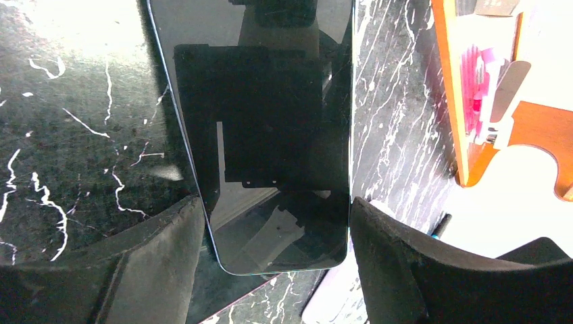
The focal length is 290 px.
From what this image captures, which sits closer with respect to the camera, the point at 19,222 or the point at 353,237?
the point at 19,222

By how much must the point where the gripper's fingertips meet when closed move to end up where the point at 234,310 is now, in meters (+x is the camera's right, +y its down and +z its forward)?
(-0.033, 0.091, 0.066)

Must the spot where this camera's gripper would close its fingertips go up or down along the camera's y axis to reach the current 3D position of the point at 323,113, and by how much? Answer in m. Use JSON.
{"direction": "up", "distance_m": 0.039}

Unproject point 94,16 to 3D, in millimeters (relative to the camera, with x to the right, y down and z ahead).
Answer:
(-60, -47, 92)

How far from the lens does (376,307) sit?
0.10 metres

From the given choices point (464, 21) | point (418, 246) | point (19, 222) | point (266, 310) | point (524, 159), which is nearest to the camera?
point (418, 246)

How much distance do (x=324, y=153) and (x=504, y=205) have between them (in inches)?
29.96

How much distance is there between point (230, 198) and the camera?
0.14 metres

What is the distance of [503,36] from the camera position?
1.169 ft

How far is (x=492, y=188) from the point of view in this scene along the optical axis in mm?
698

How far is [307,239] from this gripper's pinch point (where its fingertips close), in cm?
2.7

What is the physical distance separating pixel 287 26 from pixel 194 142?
0.198ft

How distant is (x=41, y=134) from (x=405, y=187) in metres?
0.37

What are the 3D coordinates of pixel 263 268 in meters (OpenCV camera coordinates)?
(-0.010, 0.057, 0.160)

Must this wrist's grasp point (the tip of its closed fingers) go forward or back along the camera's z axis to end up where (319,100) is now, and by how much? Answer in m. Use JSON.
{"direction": "back", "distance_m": 0.027}

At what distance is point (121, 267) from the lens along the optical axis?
6.9 centimetres

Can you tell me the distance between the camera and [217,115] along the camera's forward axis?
4.78 inches

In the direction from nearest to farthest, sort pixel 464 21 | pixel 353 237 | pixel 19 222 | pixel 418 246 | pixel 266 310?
pixel 418 246
pixel 19 222
pixel 353 237
pixel 266 310
pixel 464 21

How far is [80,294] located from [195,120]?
79 millimetres

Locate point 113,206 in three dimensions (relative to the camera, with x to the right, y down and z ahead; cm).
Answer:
(-7.0, 1.8, 12.1)

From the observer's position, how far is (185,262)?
11.4cm

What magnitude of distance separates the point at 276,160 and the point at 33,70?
9.0cm

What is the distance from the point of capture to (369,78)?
0.713 feet

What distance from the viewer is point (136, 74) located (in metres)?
0.11

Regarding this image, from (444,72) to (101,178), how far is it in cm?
28.4

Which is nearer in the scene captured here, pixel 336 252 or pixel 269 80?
pixel 269 80
